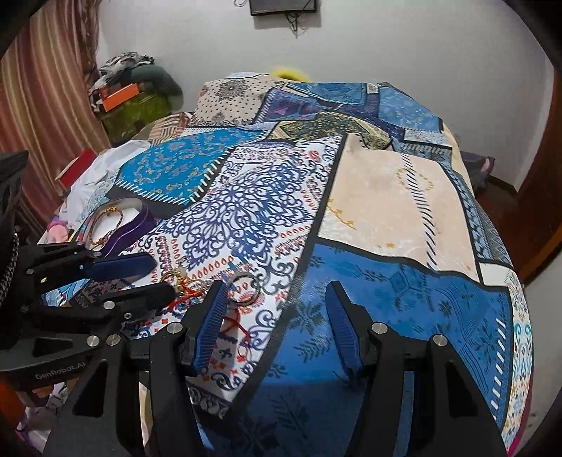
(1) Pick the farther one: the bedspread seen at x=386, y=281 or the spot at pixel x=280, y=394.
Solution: the bedspread seen at x=386, y=281
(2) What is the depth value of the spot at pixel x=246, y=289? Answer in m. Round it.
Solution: 0.13 metres
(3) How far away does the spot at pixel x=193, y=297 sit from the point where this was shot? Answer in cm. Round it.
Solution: 13 centimetres
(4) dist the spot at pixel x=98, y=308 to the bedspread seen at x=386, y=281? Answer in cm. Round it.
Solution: 18 centimetres
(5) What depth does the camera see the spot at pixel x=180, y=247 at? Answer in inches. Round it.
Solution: 6 inches
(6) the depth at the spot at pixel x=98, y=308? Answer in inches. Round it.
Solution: 3 inches
